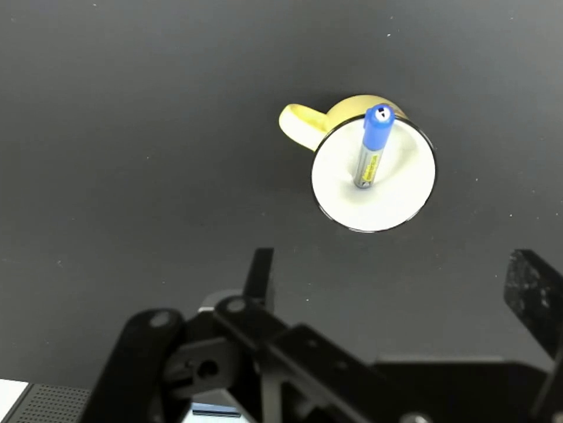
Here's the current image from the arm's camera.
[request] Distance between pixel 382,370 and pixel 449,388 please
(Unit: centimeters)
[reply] 1.4 cm
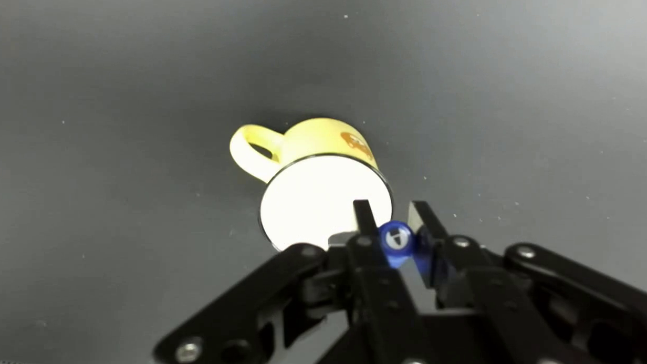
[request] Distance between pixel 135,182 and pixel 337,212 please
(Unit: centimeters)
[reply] 20.1 cm
